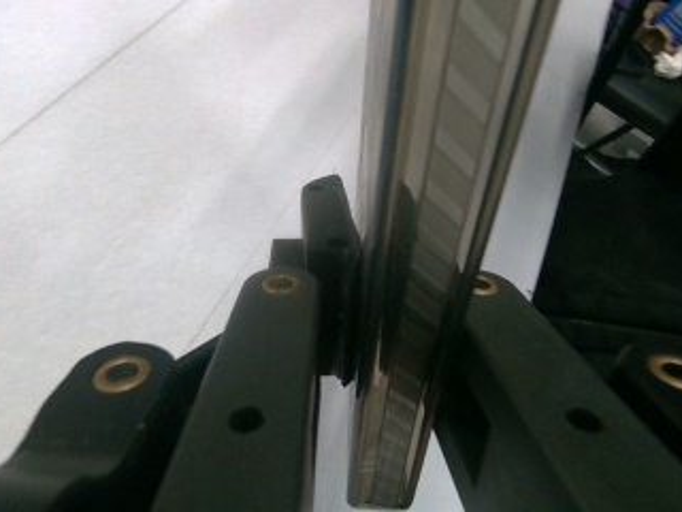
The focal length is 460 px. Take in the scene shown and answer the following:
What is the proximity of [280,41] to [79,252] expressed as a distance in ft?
0.439

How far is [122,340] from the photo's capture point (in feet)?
0.461

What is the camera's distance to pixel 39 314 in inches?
5.33

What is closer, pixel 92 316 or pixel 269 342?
pixel 269 342

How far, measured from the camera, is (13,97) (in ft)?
0.528

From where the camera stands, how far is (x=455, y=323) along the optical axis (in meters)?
0.068

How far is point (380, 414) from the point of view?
0.080m

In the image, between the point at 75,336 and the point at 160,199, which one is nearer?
the point at 75,336

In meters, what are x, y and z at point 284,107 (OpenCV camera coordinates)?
(-0.025, -0.064, 0.200)

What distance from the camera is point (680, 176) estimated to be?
348 mm

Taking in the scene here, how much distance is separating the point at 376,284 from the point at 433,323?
1.0cm

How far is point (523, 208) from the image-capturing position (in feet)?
0.736

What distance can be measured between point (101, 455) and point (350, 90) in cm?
19.9

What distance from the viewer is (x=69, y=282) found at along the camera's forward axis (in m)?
0.142

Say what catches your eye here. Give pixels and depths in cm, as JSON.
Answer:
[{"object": "case", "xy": [435, 214], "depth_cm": 5.8}]

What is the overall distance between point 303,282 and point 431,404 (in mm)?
30

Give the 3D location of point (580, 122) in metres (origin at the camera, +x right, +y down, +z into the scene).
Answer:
(0.141, -0.078, 0.277)

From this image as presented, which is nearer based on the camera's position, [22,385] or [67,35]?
[22,385]
